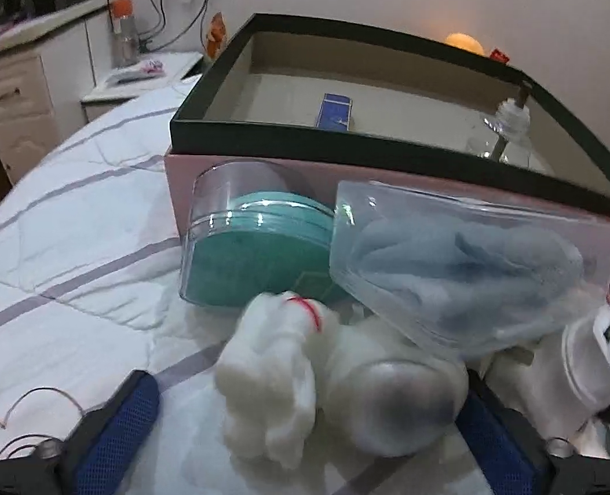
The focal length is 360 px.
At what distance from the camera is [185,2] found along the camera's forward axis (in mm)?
985

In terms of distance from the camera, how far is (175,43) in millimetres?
1098

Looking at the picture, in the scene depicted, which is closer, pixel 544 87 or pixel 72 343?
pixel 72 343

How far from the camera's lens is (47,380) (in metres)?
0.10

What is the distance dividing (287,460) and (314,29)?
0.33 metres

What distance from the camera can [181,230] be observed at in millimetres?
156

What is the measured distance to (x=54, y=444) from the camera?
0.06m

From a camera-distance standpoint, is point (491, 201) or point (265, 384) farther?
point (491, 201)

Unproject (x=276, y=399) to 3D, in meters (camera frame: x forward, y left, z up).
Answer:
(0.075, 0.007, -0.034)

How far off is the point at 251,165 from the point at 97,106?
1.06 m

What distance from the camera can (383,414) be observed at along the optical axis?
8.2cm

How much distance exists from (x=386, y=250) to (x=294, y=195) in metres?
0.05

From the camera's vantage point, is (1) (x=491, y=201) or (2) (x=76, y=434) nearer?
(2) (x=76, y=434)

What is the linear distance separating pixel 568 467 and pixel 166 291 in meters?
0.15

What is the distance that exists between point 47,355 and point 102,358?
2.5 centimetres

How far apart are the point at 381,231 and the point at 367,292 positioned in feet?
0.05

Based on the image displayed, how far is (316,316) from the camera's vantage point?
0.09m

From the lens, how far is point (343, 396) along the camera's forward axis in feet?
0.28

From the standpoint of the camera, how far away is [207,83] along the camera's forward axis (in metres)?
0.16

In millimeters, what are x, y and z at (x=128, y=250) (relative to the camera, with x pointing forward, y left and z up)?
(147, 79, -1)

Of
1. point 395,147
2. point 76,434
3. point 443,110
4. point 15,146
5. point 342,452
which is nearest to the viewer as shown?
point 76,434

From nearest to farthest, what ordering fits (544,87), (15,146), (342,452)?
(342,452), (15,146), (544,87)

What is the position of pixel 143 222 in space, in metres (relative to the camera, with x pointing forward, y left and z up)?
(0.160, 0.078, 0.013)
